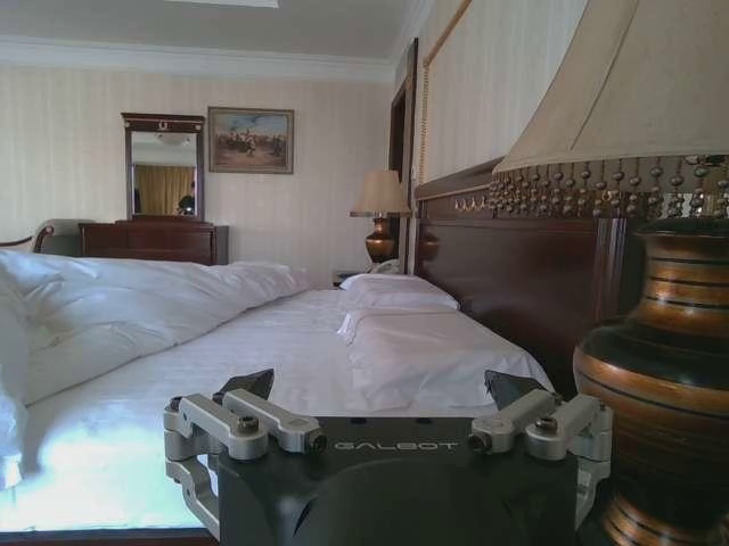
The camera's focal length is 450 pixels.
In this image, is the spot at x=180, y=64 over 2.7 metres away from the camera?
Yes
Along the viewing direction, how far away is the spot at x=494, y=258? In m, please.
About 1.48 metres
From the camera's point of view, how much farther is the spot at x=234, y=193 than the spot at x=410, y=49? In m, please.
About 1.08 metres
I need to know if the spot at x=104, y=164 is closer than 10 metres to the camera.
Yes
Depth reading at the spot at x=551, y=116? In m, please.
About 0.44 metres
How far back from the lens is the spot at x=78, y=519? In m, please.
About 0.82 metres
